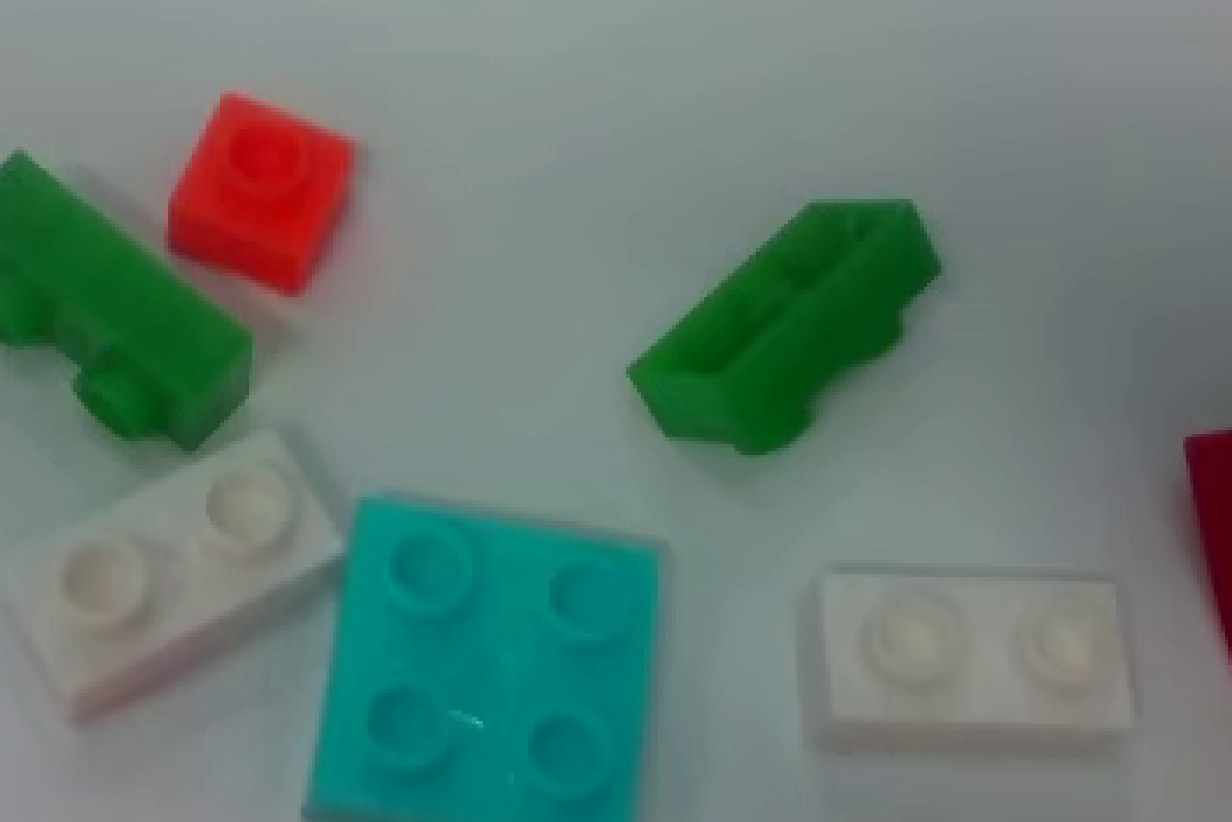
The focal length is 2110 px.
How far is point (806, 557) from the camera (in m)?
0.227
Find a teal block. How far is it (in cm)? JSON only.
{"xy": [495, 641], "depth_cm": 21.1}
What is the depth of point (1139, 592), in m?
0.230
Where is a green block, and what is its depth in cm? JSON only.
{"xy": [57, 274], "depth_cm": 21.5}
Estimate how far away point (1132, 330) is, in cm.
24.2
